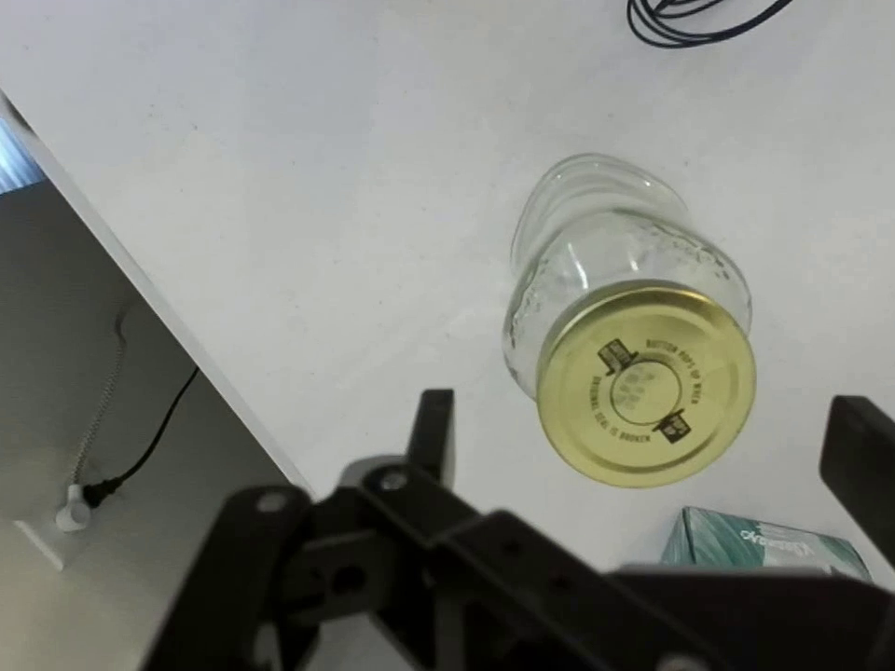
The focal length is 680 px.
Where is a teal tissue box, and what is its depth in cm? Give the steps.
Position in the image: (751, 544)
Edge pixels: (669, 535), (859, 555)
Size in pixels = √((859 − 669)² + (555 − 535)²) = 191 px
True size ≈ 11.7 cm
Distance from the camera = focal length × true size ÷ size in pixels = 680 × 11.7 ÷ 191 = 41.7 cm
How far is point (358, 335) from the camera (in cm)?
39.5
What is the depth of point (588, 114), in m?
0.340
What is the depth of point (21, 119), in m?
0.353
